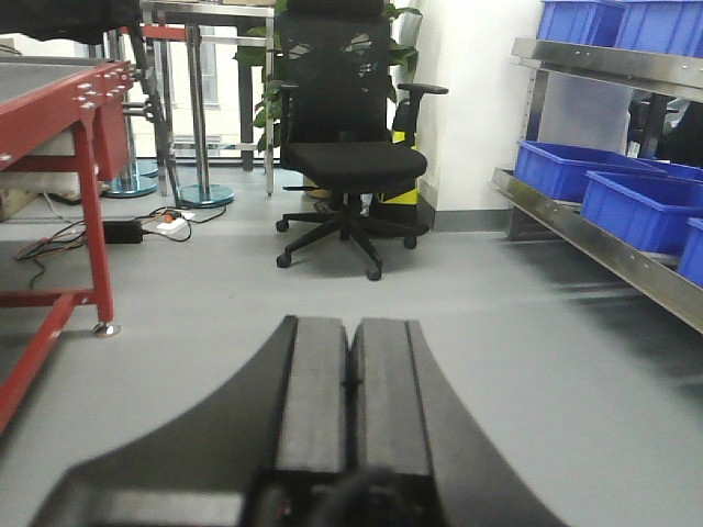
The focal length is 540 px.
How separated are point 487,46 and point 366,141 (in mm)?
638

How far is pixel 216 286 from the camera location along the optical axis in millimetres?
2026

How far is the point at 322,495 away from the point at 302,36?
229.4 cm

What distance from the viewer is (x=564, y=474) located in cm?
125.7

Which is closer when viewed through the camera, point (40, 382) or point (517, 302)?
point (40, 382)

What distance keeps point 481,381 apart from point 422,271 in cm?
70.5

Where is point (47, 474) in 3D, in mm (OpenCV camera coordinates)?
(-642, 522, 1196)

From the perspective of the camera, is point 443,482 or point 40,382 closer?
point 443,482

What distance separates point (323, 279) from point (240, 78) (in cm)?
176.5

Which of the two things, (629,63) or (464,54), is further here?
(464,54)

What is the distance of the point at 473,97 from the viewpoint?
2.390 metres

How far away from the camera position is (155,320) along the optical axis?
178.8cm

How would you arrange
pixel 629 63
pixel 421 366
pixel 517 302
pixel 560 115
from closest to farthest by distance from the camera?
pixel 421 366 < pixel 629 63 < pixel 517 302 < pixel 560 115

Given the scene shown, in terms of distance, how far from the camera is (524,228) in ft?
8.471

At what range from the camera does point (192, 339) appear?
1693mm

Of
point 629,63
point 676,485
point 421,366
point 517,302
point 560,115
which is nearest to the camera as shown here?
point 421,366

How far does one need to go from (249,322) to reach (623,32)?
4.795 feet

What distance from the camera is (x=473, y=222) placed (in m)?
2.609

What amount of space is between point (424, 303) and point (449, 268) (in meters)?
0.333

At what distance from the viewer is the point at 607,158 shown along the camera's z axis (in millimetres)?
2321

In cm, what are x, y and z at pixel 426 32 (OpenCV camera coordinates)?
(41.1, -98.3, 262.9)

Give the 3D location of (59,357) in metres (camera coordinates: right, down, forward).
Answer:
(-0.816, 0.350, 1.590)

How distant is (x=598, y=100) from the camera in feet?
8.219
